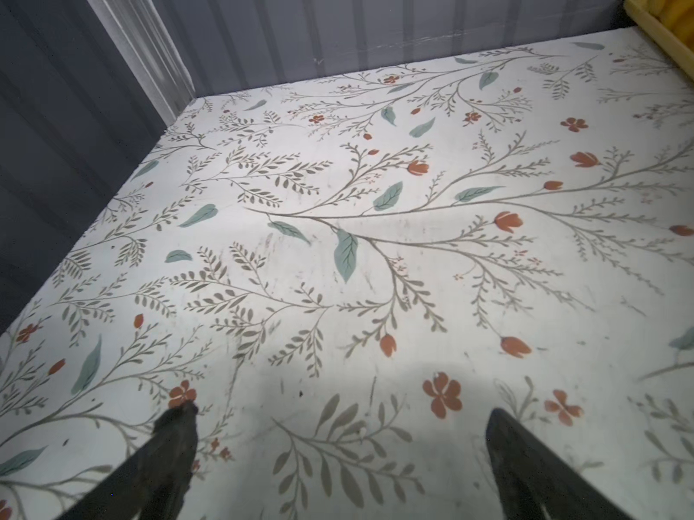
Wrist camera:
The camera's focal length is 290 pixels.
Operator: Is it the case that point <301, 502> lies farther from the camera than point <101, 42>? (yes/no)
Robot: no
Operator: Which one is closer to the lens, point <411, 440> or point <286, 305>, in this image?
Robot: point <411, 440>
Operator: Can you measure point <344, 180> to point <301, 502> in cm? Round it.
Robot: about 19 cm
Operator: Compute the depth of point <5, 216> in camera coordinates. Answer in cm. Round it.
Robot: about 24 cm
